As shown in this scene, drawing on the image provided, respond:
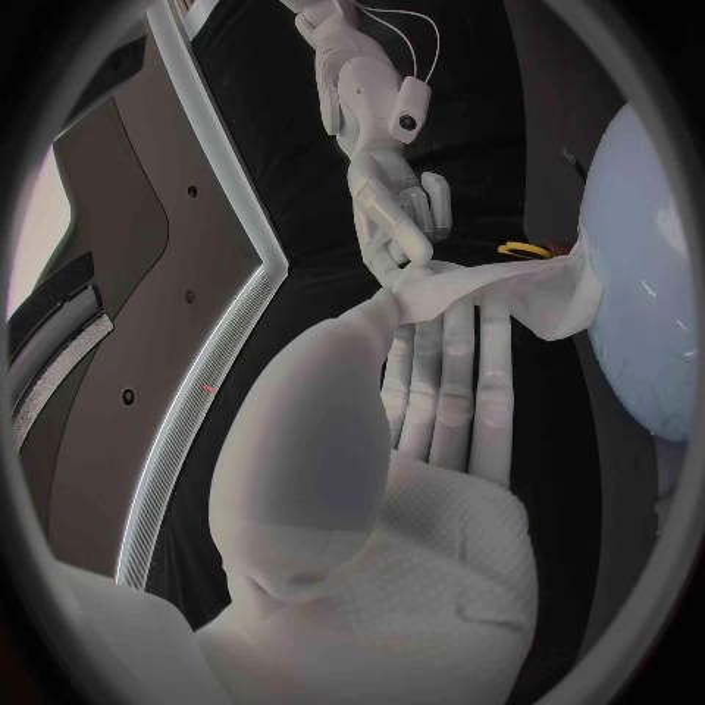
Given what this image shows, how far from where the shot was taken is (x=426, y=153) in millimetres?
806

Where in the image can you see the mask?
[498, 294]

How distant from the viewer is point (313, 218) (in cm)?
127.8

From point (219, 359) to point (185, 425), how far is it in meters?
0.426

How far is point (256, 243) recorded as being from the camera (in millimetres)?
1349

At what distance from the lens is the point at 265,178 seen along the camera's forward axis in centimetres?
116.7

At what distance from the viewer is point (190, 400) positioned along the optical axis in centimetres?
101.2

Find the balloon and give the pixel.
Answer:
(641, 281)

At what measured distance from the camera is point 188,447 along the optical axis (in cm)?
98.6

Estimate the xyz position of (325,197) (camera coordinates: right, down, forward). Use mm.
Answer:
(-192, -816, 1143)

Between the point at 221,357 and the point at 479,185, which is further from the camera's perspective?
the point at 221,357

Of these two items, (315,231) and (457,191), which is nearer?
(457,191)

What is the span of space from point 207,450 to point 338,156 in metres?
1.567

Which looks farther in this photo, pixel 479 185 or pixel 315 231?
pixel 315 231

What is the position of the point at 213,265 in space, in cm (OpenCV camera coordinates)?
(-93.5, -47.2, 108.2)

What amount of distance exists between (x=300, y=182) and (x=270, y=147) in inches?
11.58

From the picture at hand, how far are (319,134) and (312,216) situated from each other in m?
0.479

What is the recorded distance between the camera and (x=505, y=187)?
71.7 cm

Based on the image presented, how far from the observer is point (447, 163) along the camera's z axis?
795 millimetres
